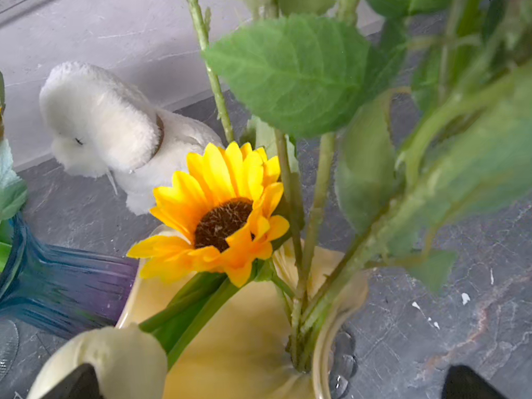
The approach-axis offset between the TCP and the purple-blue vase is 17.5 centimeters.
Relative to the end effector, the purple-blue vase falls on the left.
